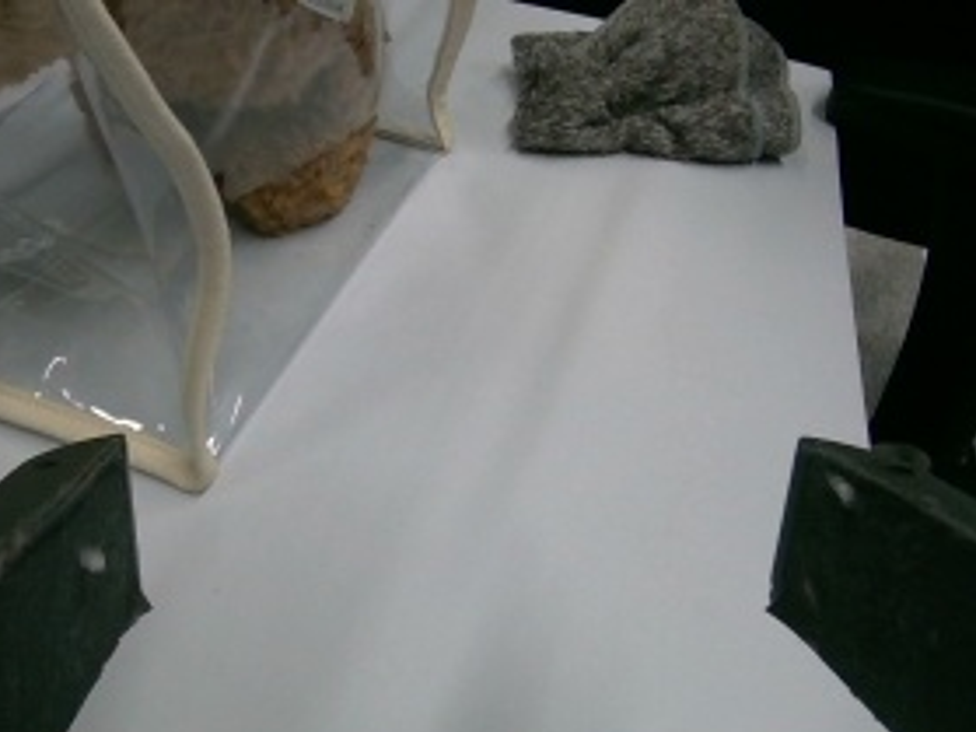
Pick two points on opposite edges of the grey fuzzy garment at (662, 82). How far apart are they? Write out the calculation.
Actual span ≈ 15.0 cm
Edge pixels: (519, 82), (785, 82)
Span in the image = 785 − 519 = 266 px
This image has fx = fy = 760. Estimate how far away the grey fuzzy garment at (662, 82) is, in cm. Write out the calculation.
Depth = focal length × actual span / span in the image = 760 × 15.0 / 266 = 42.9 cm
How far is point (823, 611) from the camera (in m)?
0.078
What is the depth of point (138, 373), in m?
0.259
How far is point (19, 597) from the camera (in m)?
0.070
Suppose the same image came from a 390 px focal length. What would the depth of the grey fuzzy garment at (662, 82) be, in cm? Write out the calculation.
Depth = focal length × actual span / span in the image = 390 × 15.0 / 266 = 22.0 cm
